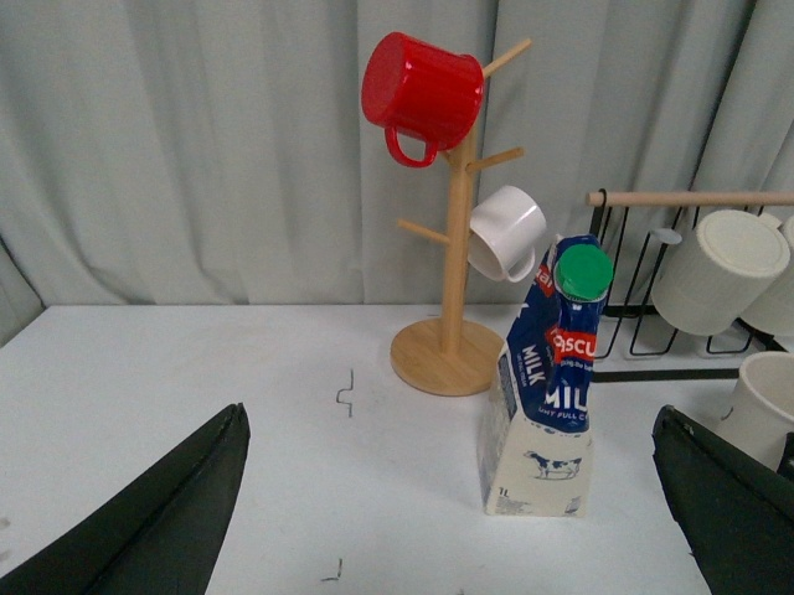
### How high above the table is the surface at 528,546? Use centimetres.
0.0

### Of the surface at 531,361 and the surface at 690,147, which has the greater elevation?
surface at 690,147

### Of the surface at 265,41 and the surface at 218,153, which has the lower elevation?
surface at 218,153

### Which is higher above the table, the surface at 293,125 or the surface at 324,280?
surface at 293,125

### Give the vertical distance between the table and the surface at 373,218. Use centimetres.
12.7

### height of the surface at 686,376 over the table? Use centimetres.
0.0

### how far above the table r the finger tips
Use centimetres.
25.9

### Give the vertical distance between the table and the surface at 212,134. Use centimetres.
21.6

